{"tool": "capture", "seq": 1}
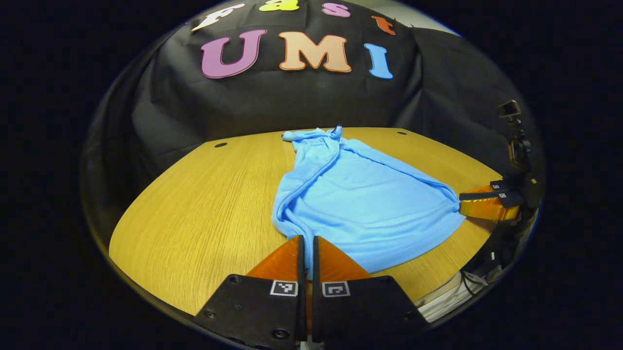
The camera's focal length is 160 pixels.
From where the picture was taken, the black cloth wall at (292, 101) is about 0.570m away.
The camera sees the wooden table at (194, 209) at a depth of 0.183m.
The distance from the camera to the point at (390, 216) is 0.157m.
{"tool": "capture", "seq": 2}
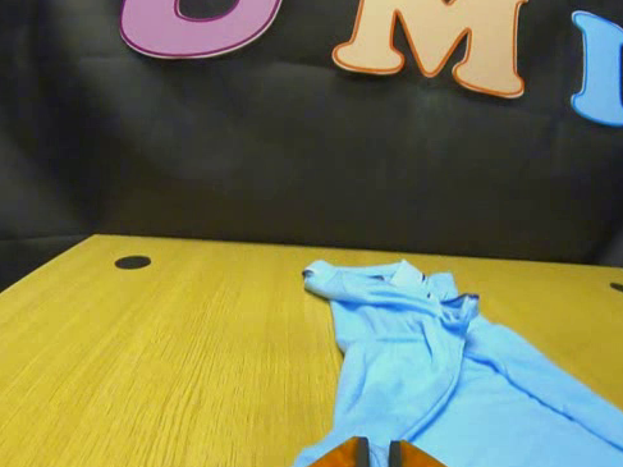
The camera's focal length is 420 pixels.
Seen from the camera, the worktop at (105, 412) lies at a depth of 0.234m.
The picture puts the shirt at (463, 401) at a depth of 0.254m.
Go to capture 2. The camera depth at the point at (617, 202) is 0.623m.
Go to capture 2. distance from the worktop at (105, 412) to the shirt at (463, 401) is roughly 0.258m
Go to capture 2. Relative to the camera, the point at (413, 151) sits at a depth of 0.601m.
